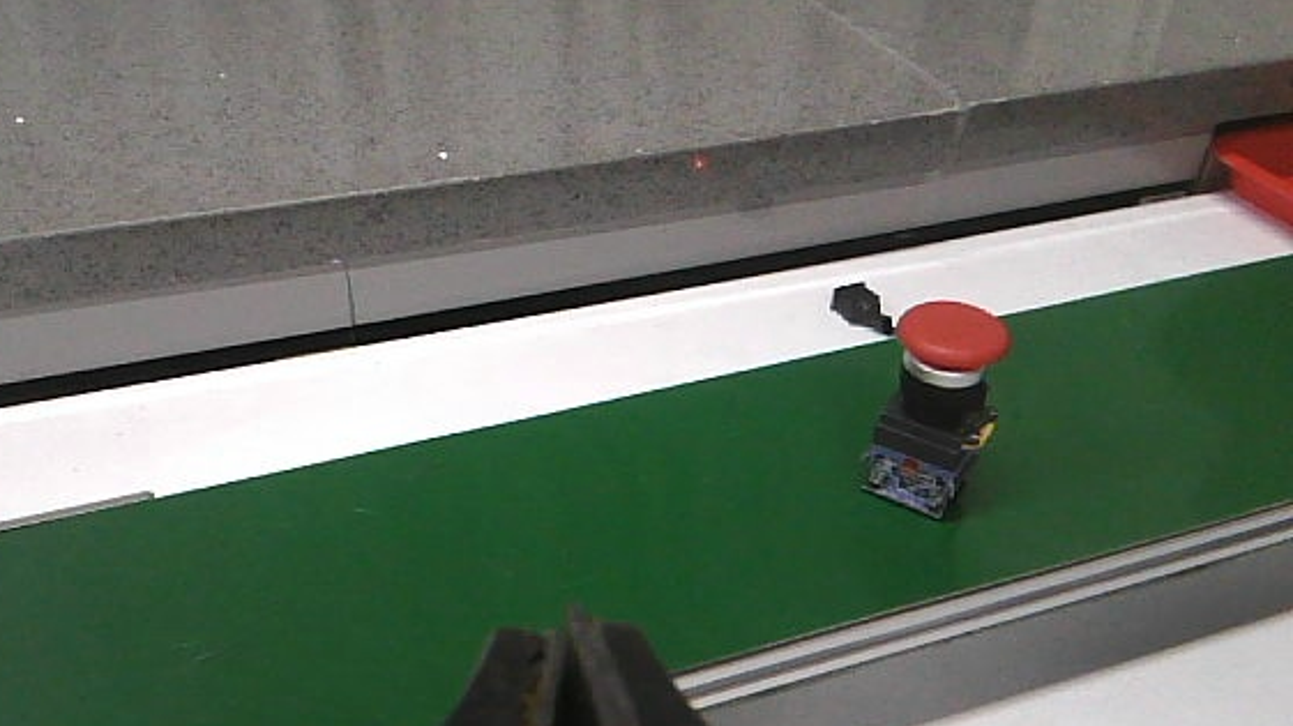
The red button measures 3.6 cm across.
In this image, the depth of the red button is roughly 39.9 cm.
